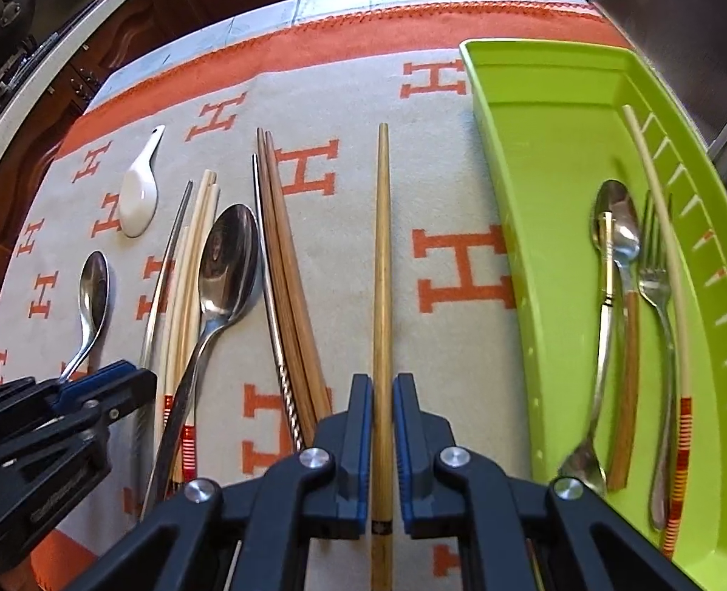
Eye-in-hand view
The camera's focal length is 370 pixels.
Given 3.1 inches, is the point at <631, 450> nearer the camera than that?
Nope.
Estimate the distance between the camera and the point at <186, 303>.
About 7.7 inches.
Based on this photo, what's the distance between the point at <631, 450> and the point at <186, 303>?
About 9.3 inches.
